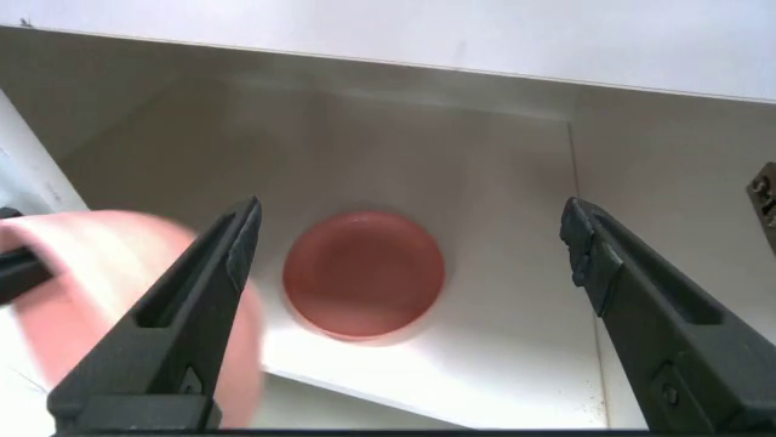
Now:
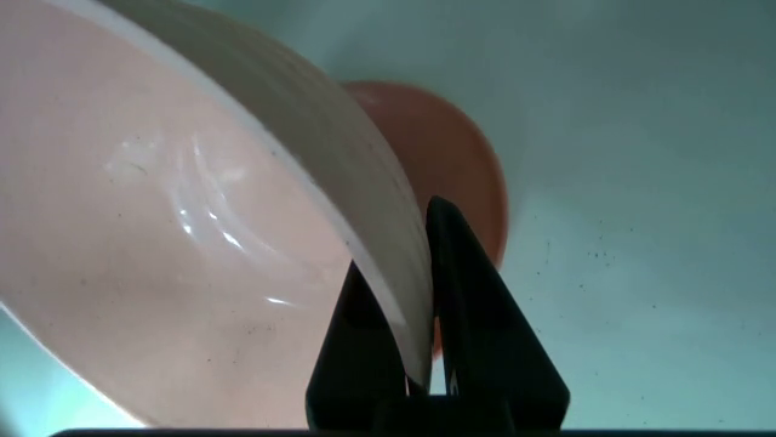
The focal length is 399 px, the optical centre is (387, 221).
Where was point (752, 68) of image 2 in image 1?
[547, 255]
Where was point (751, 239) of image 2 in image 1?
[530, 312]
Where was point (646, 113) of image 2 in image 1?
[509, 261]
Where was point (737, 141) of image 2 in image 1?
[535, 278]
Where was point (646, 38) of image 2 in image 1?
[516, 233]
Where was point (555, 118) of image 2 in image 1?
[476, 253]
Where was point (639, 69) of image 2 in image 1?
[511, 244]
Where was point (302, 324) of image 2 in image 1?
[361, 304]
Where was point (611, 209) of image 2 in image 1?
[488, 292]
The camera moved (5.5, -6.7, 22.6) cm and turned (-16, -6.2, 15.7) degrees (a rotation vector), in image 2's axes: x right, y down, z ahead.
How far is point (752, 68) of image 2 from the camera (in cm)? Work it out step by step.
Match in image 1: (547, 255)
Lens distortion: small
Without the rotation = (547, 255) rotated by (16, 6.2, -15.7) degrees = (593, 87)
Disparity in x = 593 - 752 = -159 px
Pixels from centre = 593 - 387 = 206 px
Depth = (focal length * move right - pixels from centre * move ahead) / disparity = (399 * 5.5 - 206 * 22.6) / (-159) = (2194.5 - 4655.6) / (-159) = -2461.1 / (-159) = 15.5 cm
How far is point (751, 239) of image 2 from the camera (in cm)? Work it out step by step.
Match in image 1: (530, 312)
Lens distortion: small
Without the rotation = (530, 312) rotated by (16, 6.2, -15.7) degrees = (584, 152)
Disparity in x = 584 - 751 = -167 px
Pixels from centre = 584 - 387 = 197 px
Depth = (focal length * move right - pixels from centre * move ahead) / disparity = (399 * 5.5 - 197 * 22.6) / (-167) = (2194.5 - 4452.2) / (-167) = -2257.7 / (-167) = 13.5 cm
